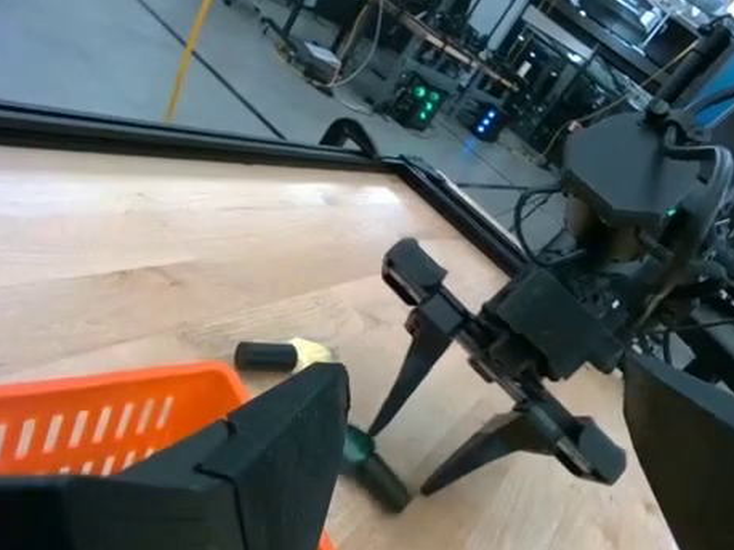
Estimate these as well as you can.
- If the gripper moves 3 cm in the direction it points, is it still short of the orange basket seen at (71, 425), or not?
- yes
- End effector frame, image vertical: up or down toward the orange basket?
- Go down.
- Which way to the orange basket from the tool tip, left or right?
- From what I can see, left.
